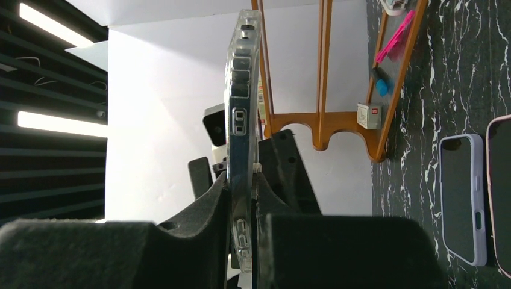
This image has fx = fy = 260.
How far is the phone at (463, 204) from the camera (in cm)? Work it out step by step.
True size ≈ 15.2 cm
Opposite edges: (461, 134), (465, 261)
Size in pixels = √((465 - 461)² + (261 - 134)²) = 127 px
Depth = focal length × true size / size in pixels = 260 × 15.2 / 127 = 31.1 cm
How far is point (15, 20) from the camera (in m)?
2.056
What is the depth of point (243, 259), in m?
0.123
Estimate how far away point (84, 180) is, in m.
2.470
